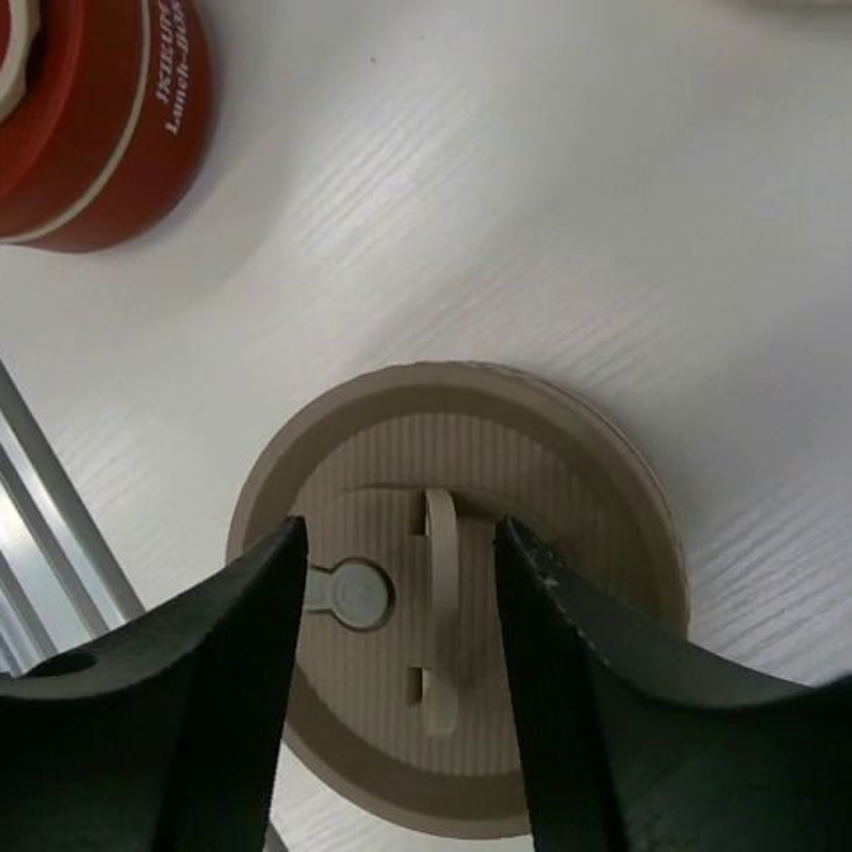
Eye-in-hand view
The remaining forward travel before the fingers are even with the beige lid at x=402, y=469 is 1 in.
